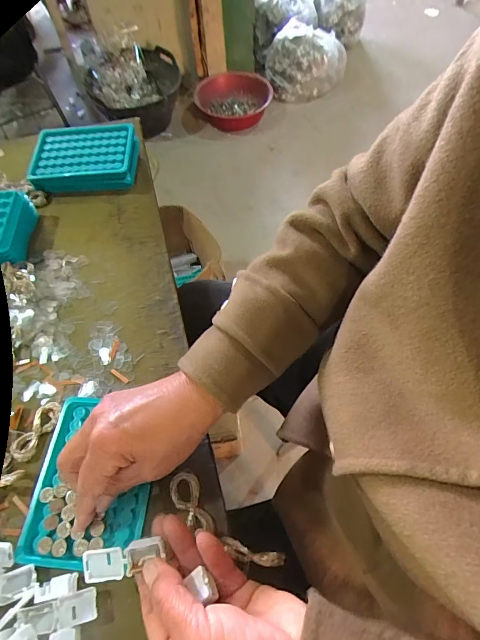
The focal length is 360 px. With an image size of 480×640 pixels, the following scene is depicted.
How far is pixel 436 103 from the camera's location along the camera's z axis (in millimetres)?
210

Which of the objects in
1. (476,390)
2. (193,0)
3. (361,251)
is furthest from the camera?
(193,0)

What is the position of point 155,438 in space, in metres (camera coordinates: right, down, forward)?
(-0.060, 0.084, 0.256)

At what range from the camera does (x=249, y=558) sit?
26.8 centimetres

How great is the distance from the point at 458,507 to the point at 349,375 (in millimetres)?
94

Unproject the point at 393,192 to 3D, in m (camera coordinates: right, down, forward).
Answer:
(0.105, -0.087, 0.249)

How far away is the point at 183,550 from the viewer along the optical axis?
24.9 centimetres

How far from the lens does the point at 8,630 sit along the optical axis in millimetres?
247

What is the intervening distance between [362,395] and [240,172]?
4.675ft

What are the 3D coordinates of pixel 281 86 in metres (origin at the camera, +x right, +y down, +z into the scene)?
(0.197, -1.110, 1.733)

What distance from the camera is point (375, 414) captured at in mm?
220

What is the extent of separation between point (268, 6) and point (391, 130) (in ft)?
6.562

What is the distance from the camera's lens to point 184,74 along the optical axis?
1.727 meters

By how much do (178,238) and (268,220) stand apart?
442 mm

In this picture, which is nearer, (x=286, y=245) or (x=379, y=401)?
(x=379, y=401)

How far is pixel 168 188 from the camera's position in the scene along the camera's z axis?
1455 mm

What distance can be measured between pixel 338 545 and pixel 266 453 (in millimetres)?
584

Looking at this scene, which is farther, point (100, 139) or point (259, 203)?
point (259, 203)

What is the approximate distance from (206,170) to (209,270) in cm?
72.4

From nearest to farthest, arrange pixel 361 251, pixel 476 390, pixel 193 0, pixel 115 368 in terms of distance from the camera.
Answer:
pixel 476 390 < pixel 361 251 < pixel 115 368 < pixel 193 0

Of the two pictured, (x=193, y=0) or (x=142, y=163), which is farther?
(x=193, y=0)

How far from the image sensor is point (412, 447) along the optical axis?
19.8 cm

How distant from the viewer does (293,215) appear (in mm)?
312
